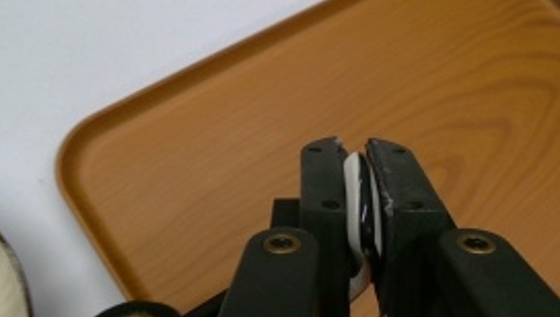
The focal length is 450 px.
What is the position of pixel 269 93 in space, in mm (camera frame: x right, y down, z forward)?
(-6, -40, 281)

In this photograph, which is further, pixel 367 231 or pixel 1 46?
pixel 1 46

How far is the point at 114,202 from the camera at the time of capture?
9.53 inches

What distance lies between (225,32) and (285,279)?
0.851 ft

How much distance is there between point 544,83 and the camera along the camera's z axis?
0.312 metres

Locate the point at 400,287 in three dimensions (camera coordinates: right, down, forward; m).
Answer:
(0.023, 0.025, 0.083)

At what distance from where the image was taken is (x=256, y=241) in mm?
76

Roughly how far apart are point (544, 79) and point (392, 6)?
0.408 feet

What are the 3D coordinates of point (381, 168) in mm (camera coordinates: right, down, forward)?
(23, 2, 98)

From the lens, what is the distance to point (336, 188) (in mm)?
94

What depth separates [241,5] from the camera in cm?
31.2

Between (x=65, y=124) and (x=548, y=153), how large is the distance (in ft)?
0.995

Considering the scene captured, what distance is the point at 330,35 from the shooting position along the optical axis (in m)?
0.306

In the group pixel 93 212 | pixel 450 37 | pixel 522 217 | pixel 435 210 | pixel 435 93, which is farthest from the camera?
pixel 450 37

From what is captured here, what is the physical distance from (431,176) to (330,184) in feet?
0.631

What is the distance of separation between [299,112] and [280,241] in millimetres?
205

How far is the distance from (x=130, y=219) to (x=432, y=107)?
0.198 m

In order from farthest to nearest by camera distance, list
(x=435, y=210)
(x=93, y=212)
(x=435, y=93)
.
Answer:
(x=435, y=93)
(x=93, y=212)
(x=435, y=210)

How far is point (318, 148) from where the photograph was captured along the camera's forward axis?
118mm

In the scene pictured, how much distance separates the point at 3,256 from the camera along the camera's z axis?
0.206 metres

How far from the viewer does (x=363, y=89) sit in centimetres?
29.1

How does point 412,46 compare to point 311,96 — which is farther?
point 412,46

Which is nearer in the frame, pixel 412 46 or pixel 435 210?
pixel 435 210
